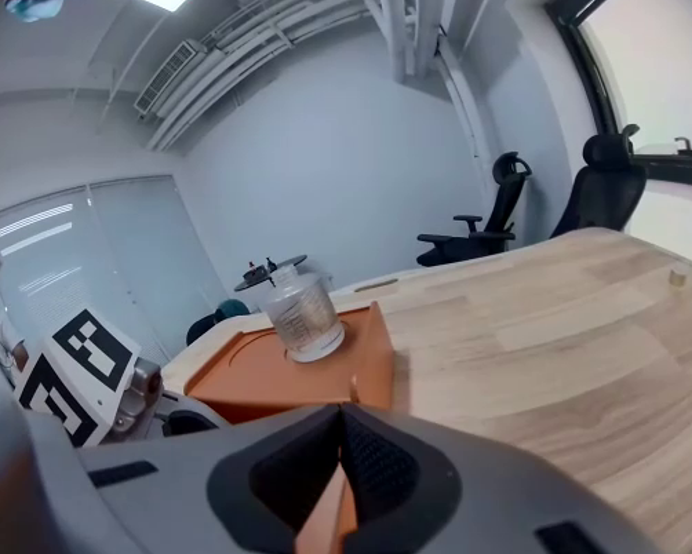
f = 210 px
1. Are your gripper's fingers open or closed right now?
My gripper's fingers look closed, with their tips meeting.
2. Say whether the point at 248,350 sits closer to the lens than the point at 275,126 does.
Yes.
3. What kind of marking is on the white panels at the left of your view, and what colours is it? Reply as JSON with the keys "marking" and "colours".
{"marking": "square fiducial marker pattern", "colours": ["black", "white"]}
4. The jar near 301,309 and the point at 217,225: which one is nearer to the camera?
The jar near 301,309.
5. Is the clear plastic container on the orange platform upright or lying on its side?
The clear container is standing upright.
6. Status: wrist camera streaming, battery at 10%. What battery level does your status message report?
The status message reports a battery level of 10%.
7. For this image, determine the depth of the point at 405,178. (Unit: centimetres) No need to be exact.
183cm.
